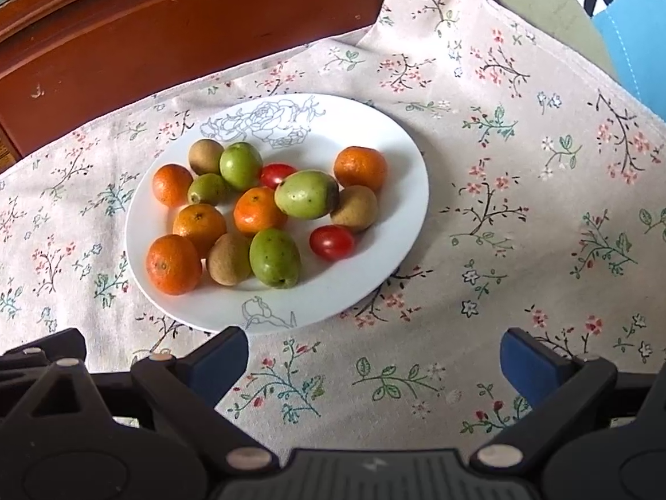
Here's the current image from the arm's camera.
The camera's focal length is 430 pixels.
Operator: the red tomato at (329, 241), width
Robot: ~2.6cm
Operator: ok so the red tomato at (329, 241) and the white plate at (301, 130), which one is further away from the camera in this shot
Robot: the white plate
